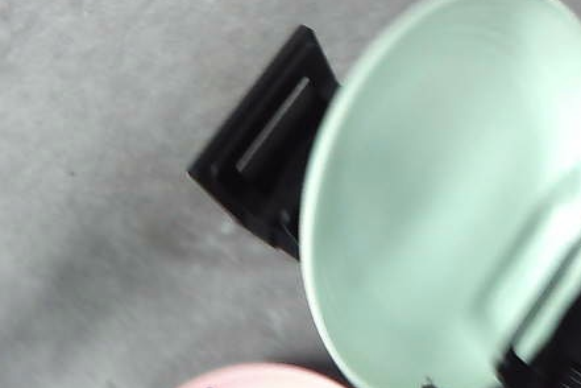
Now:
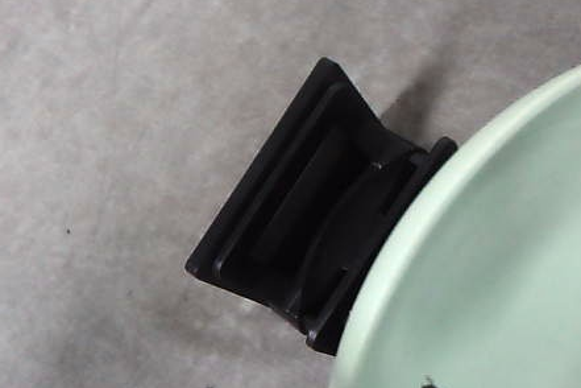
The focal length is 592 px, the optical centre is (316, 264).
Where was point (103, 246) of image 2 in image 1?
[103, 184]
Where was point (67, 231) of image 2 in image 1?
[71, 173]
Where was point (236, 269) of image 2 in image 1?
[226, 182]
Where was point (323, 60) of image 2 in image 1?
[300, 27]
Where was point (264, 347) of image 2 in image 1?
[239, 259]
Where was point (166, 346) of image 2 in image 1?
[156, 262]
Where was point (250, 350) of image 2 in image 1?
[228, 262]
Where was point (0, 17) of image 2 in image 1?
[18, 2]
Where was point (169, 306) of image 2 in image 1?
[159, 231]
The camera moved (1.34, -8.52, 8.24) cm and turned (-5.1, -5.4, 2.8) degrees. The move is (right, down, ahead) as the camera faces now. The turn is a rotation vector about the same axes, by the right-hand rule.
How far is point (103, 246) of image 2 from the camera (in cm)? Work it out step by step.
In image 1: (103, 184)
Lens distortion: small
With the camera's turn undone = (103, 184) rotated by (5.1, 5.4, -2.8) degrees = (157, 142)
Parallax in y = 142 - 246 = -104 px
Pixels from centre = 142 - 264 = -122 px
Depth = (focal length · move down - pixels from centre · move ahead) / parallax = (592 · (-8.52) - (-122) · 8.24) / (-104) = (-5043.84 - (-1005.28)) / (-104) = -4038.56 / (-104) = 38.8 cm
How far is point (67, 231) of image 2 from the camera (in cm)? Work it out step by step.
In image 1: (71, 173)
Lens distortion: small
With the camera's turn undone = (71, 173) rotated by (5.1, 5.4, -2.8) degrees = (125, 133)
Parallax in y = 133 - 231 = -98 px
Pixels from centre = 133 - 264 = -131 px
Depth = (focal length · move down - pixels from centre · move ahead) / parallax = (592 · (-8.52) - (-131) · 8.24) / (-98) = (-5043.84 - (-1079.44)) / (-98) = -3964.4 / (-98) = 40.5 cm
